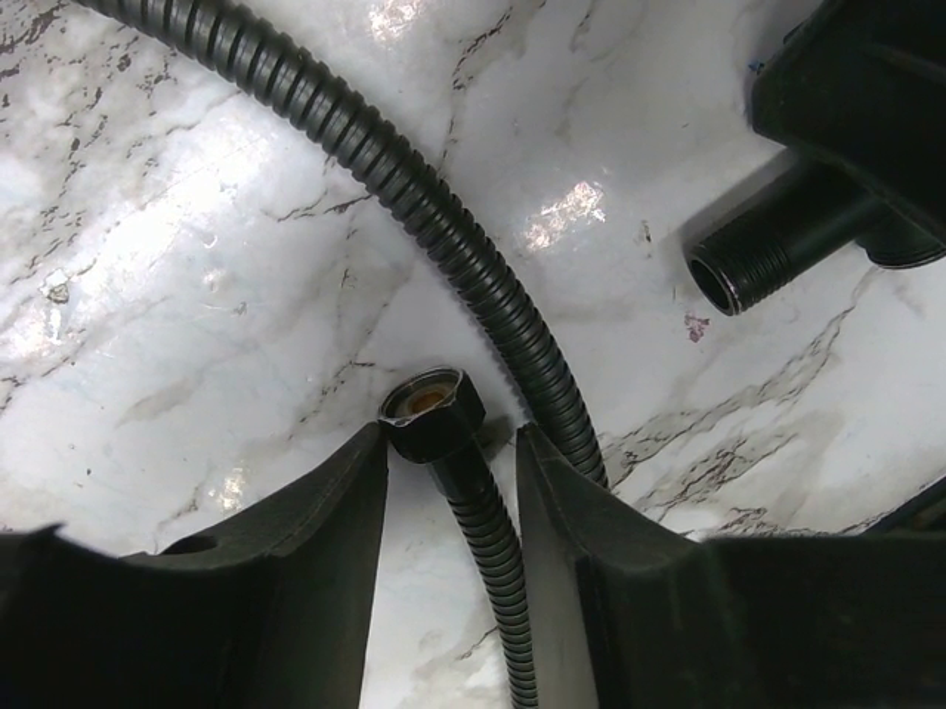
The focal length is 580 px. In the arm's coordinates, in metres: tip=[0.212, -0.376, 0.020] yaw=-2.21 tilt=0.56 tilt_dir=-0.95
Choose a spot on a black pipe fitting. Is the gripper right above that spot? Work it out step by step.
Black pipe fitting: pixel (435, 414)
Where the gripper would land: (452, 434)
Error right in the image ≈ -0.006 m
Error up in the image ≈ 0.011 m
Image right, in the arm's axes = (cos(yaw), sin(yaw)) = (cos(-2.21), sin(-2.21)) = (-0.597, -0.803)
Image up, in the arm's axes = (-sin(yaw), cos(yaw)) = (0.803, -0.597)
Move = error right * image right + error up * image up = -0.006 * (-0.597, -0.803) + 0.011 * (0.803, -0.597) = (0.012, -0.002) m
Target = tip + move = (0.212, -0.376) + (0.012, -0.002) = (0.224, -0.378) m
Length of the move = sqrt(0.012^2 + (-0.002)^2) = 0.012 m
Lined up (within 0.02 m)? 0.012 < 0.02, so yes
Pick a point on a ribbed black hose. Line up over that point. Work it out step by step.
Ribbed black hose: pixel (218, 33)
Where the gripper would land: (452, 434)
Error right in the image ≈ -0.043 m
Error up in the image ≈ 0.090 m
Image right, in the arm's axes = (cos(yaw), sin(yaw)) = (cos(-2.21), sin(-2.21)) = (-0.597, -0.803)
Image up, in the arm's axes = (-sin(yaw), cos(yaw)) = (0.803, -0.597)
Move = error right * image right + error up * image up = -0.043 * (-0.597, -0.803) + 0.090 * (0.803, -0.597) = (0.098, -0.019) m
Target = tip + move = (0.212, -0.376) + (0.098, -0.019) = (0.310, -0.395) m
Length of the move = sqrt(0.098^2 + (-0.019)^2) = 0.100 m
Lined up to begin with (within 0.02 m)? 0.100 >= 0.02, so no
